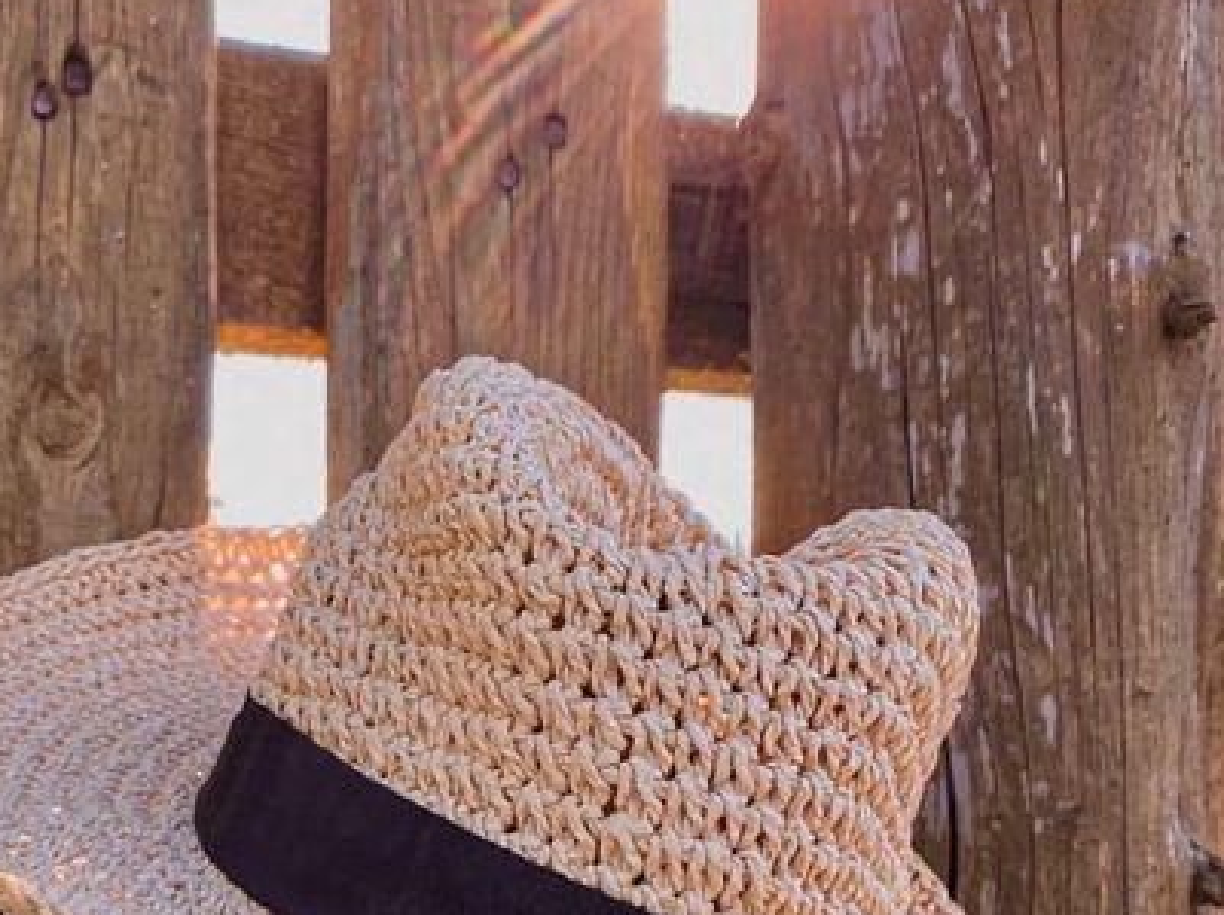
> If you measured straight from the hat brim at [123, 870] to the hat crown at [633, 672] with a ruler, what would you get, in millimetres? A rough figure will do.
136 millimetres
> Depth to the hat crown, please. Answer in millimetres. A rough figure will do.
976 millimetres
